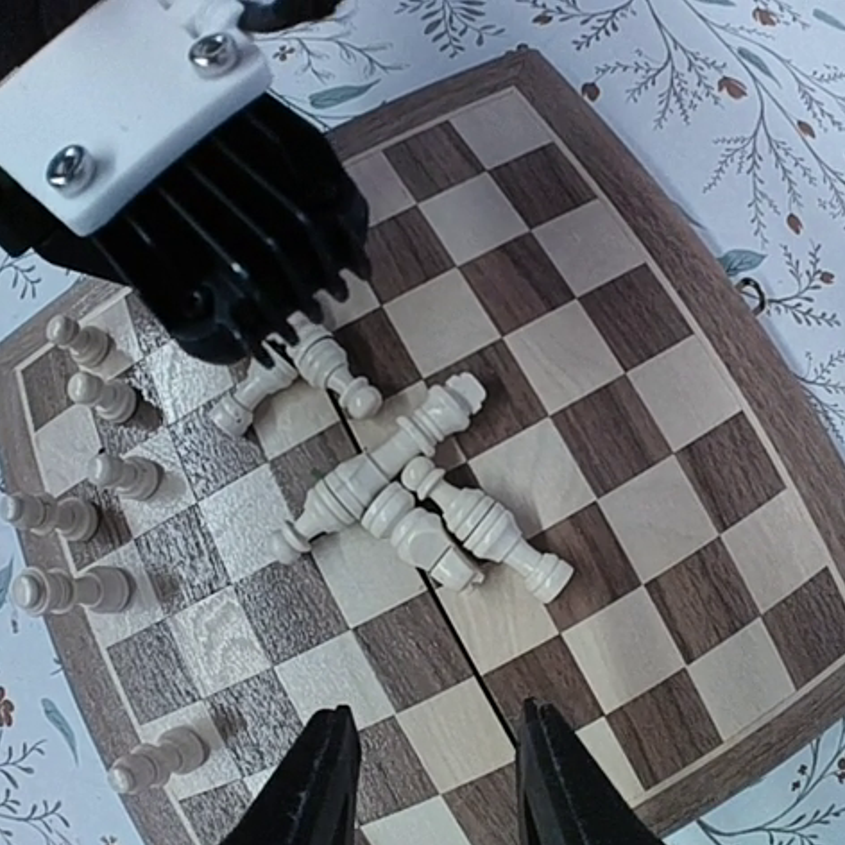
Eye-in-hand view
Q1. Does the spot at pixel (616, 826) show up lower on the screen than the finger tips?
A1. Yes.

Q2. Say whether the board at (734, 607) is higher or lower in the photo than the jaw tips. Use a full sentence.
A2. The board at (734, 607) is higher in the photo.

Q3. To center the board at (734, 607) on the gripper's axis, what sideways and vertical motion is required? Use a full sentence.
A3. The in-plane displacement from the gripper axis to the board at (734, 607) amounts to 0.097 m right and 0.039 m down.

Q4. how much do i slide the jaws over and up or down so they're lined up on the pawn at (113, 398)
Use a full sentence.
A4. To point right at the pawn at (113, 398), I need to shift 0.112 m left and 0.009 m up.

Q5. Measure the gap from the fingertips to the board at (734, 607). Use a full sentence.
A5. The gap between the jaw tips and the board at (734, 607) is about 0.124 m.

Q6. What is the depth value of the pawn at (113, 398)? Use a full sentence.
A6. The pawn at (113, 398) sits 0.199 m from the camera.

